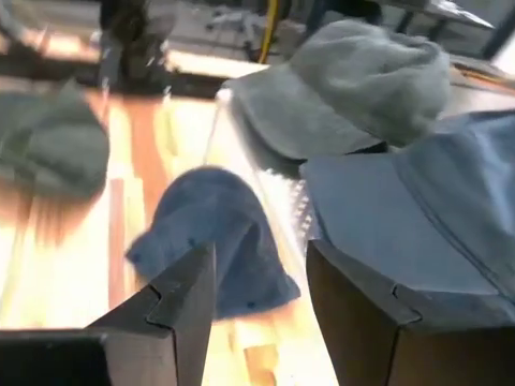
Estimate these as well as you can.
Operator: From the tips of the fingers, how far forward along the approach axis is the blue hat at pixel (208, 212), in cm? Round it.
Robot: 28 cm.
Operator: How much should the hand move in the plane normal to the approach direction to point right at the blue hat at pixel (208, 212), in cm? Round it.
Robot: Left: 4 cm, then down: 11 cm.
